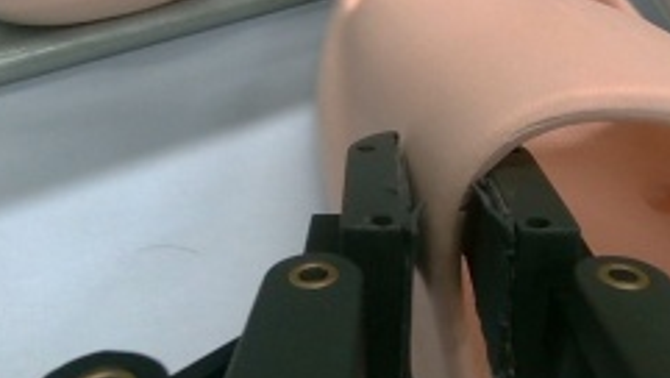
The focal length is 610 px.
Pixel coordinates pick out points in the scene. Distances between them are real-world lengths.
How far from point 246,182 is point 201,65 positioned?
0.050m

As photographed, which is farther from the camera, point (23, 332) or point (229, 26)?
point (229, 26)

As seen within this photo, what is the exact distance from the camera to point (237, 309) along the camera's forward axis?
155 mm

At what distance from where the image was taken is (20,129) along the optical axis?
0.186 metres

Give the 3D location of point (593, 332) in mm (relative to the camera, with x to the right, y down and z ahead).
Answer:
(29, 16, 65)

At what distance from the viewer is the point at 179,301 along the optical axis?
0.512ft

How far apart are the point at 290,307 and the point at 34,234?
0.399ft

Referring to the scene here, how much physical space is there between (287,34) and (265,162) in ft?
0.182

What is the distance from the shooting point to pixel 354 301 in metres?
0.070

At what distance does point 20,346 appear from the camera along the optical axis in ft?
0.491

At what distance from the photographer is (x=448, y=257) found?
9.4 cm

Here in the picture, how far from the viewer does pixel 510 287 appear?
7.8 centimetres

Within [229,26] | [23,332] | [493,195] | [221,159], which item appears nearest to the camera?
[493,195]

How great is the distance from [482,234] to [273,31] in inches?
5.76

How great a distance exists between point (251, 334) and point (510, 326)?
0.117 feet

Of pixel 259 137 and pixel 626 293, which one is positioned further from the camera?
pixel 259 137

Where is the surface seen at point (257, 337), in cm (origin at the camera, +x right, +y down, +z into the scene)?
(-0.8, 1.6, 6.5)

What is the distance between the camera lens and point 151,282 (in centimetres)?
15.9

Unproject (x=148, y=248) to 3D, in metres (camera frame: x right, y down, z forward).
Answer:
(-0.049, 0.016, 0.165)

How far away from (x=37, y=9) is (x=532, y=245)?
0.553 feet

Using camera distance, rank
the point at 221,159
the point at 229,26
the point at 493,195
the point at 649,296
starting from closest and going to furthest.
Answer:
the point at 649,296 → the point at 493,195 → the point at 221,159 → the point at 229,26

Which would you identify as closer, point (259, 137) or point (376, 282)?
point (376, 282)

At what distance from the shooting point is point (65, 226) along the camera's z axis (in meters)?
0.168
